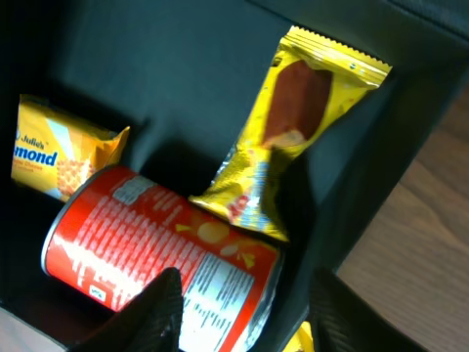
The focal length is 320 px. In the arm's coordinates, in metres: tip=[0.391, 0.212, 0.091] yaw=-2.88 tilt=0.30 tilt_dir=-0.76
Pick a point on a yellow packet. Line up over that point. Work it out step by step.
Yellow packet: pixel (320, 76)
Spot straight below the gripper: (261, 227)
Gap right in the image ≈ 0.025 m
Gap up in the image ≈ 0.070 m
Image right, in the arm's axes = (cos(yaw), sin(yaw)) = (cos(-2.88), sin(-2.88)) = (-0.966, -0.259)
Image up, in the arm's axes = (-sin(yaw), cos(yaw)) = (0.259, -0.966)
Move = gap right * image right + gap up * image up = 0.025 * (-0.966, -0.259) + 0.070 * (0.259, -0.966) = (-0.006, -0.074) m
Goal = tip + move = (0.391, 0.212) + (-0.006, -0.074) = (0.385, 0.138) m
Distance to move = sqrt((-0.006)^2 + (-0.074)^2) = 0.074 m
Lined up before the move (within 0.02 m)? 0.074 >= 0.02, so no
